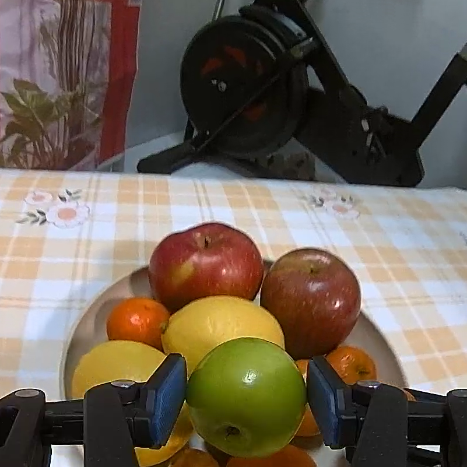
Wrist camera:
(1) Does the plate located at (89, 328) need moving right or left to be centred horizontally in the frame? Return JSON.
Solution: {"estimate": "right"}
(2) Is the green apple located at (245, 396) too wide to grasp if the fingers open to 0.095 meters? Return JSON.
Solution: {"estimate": false}
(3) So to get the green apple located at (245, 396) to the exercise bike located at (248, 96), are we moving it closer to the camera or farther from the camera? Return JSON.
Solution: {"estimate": "farther"}
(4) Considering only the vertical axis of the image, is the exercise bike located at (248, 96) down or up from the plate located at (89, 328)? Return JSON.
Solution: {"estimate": "up"}
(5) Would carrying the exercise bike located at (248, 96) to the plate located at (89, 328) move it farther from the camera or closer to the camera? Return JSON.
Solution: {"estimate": "closer"}
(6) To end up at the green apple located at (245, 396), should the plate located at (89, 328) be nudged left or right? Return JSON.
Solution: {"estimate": "right"}
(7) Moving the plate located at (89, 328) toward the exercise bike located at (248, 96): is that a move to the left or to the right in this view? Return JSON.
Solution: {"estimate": "right"}
